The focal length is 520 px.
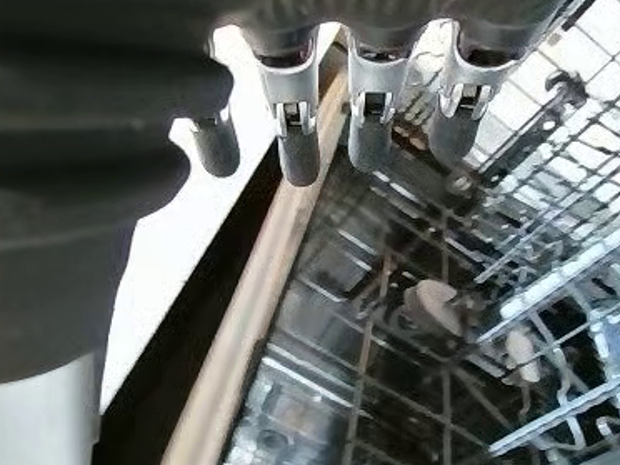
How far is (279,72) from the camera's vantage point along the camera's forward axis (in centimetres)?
15.5

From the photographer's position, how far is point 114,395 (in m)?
0.148

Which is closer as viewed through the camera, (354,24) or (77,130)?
(77,130)

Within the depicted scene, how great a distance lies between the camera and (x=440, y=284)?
0.437m

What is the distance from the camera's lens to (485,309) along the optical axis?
411 mm

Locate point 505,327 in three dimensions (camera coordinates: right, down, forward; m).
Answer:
(0.147, 0.072, 0.388)

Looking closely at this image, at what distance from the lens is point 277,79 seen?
15.9 centimetres

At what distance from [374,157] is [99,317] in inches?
5.98

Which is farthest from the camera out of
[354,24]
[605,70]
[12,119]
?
[605,70]

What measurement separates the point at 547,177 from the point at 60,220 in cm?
59.0

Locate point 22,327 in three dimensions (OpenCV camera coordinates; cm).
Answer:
(-3.1, 1.0, 5.5)

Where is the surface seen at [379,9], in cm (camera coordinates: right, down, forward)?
(1.1, -3.5, 8.9)

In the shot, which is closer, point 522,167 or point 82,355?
point 82,355

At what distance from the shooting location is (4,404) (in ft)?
0.190

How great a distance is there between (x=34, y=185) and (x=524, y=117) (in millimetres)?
588

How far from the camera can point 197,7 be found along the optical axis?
60 mm

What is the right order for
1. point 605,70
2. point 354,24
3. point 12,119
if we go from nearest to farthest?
point 12,119, point 354,24, point 605,70

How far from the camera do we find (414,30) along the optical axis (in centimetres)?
12.9

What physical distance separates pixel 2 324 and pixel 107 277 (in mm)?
12

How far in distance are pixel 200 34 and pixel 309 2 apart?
0.027 meters

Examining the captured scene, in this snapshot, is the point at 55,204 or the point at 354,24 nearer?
the point at 55,204

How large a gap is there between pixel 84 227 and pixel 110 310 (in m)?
0.017

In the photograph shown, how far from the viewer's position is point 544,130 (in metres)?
0.568
